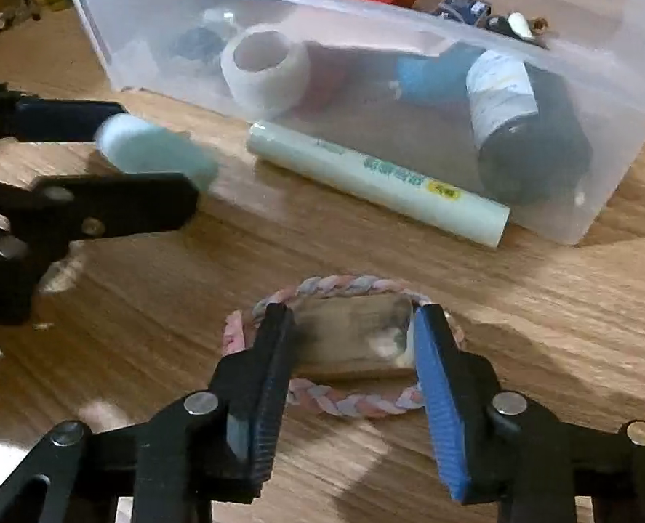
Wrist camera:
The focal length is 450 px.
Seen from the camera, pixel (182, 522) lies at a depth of 2.2 inches.
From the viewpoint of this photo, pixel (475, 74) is 4.3 inches away.
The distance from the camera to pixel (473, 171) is 5.7 inches.
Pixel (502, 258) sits 5.9 inches from the camera.
